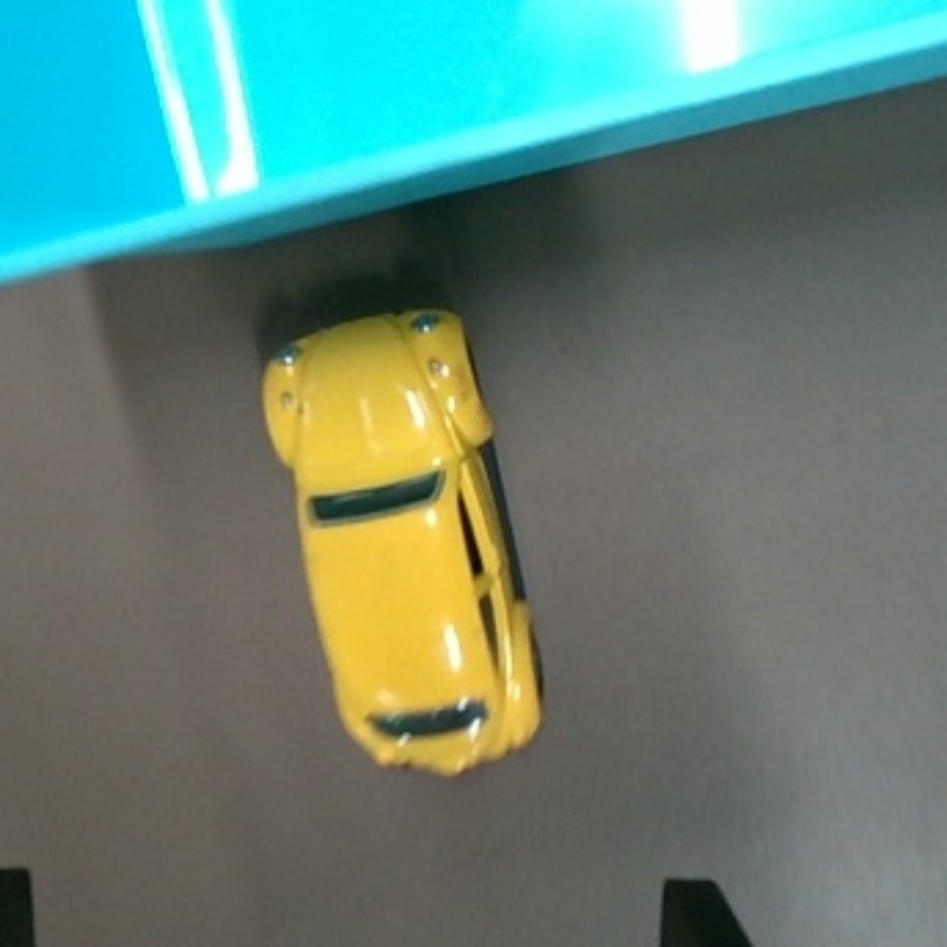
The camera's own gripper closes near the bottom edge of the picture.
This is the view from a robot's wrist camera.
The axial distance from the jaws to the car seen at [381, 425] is 71 mm.
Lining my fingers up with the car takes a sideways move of 3 mm to the right.
